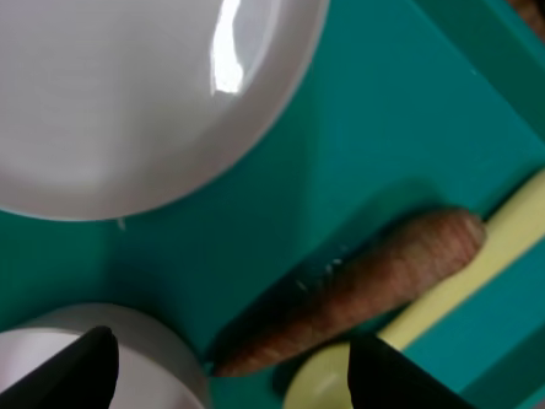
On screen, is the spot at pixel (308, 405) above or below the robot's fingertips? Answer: below
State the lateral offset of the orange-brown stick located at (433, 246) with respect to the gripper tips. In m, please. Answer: right 0.07 m
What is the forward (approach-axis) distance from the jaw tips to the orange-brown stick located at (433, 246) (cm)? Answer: 5 cm
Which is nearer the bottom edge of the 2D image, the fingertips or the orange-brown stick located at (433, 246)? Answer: the fingertips
